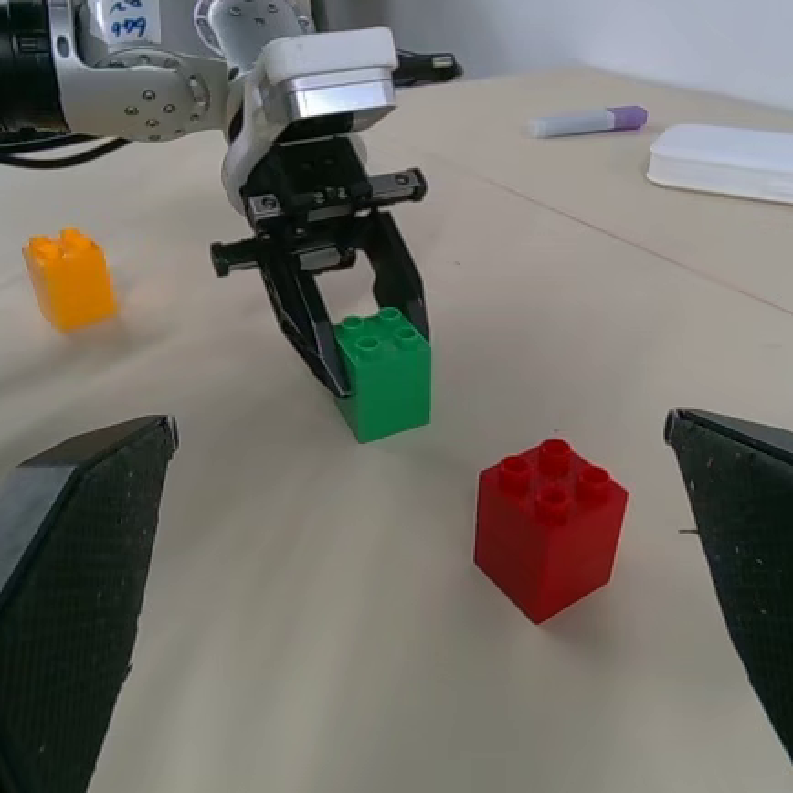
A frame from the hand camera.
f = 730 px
### The green cube at (384, 348): how wide in centimeters? A rough figure will do.
3 cm

### How long do you think the green cube at (384, 348) is?
A. 10 cm
B. 21 cm
C. 5 cm
D. 2 cm
C. 5 cm

### Ignore everything else; how wide is the red cube at (550, 512)?
A. 5 cm
B. 2 cm
C. 3 cm
A. 5 cm

### Which lies at the greater depth: the red cube at (550, 512) or the green cube at (384, 348)?
A. the red cube
B. the green cube
B. the green cube

